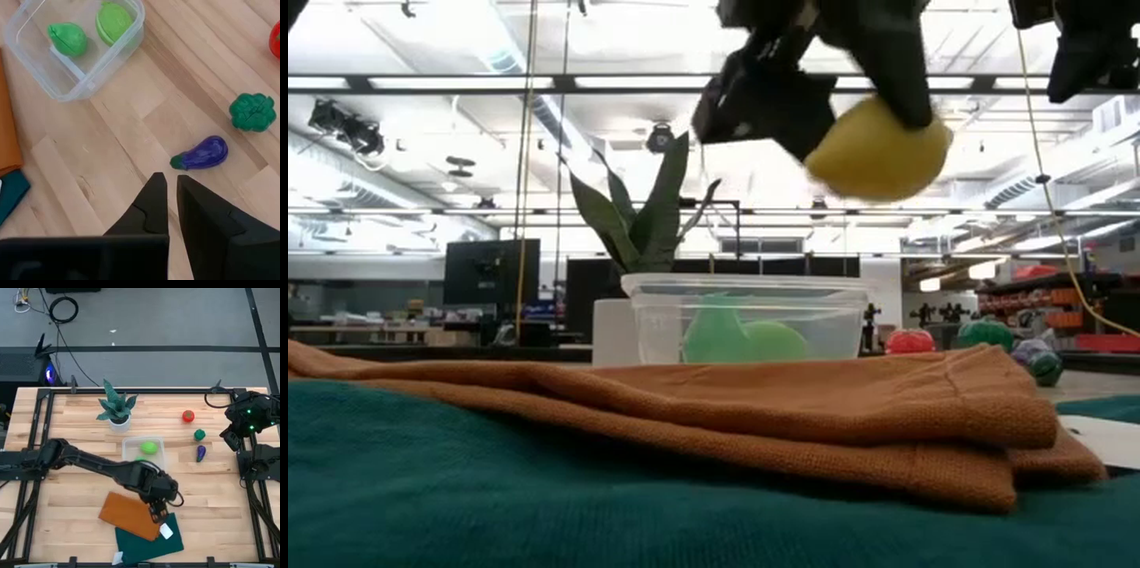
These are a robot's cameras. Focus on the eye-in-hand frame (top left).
Is the purple eggplant at (202, 153) on the left or right of the gripper as seen in the photo? Reply in plain English. -> The lateral correction needed for the purple eggplant at (202, 153) is to the right.
Which way must you shift to be aligned with the dark green broccoli at (253, 111): left or right? Reply in plain English. -> Relative to the end effector, the dark green broccoli at (253, 111) falls on the right.
